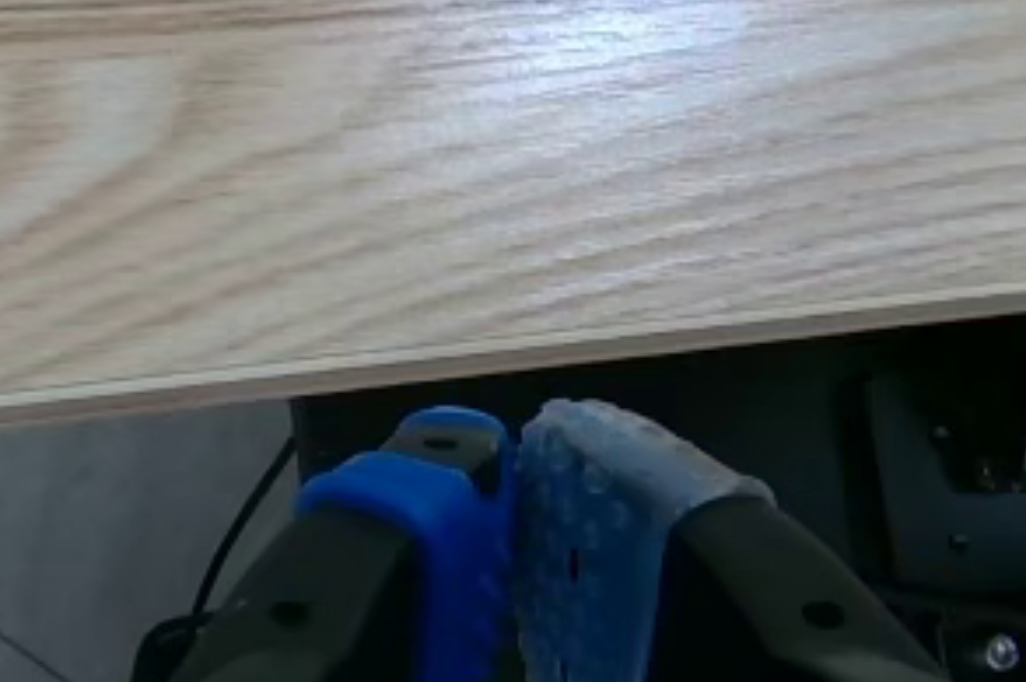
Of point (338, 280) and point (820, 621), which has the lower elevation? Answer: point (338, 280)
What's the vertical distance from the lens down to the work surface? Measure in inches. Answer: about 5.5 inches
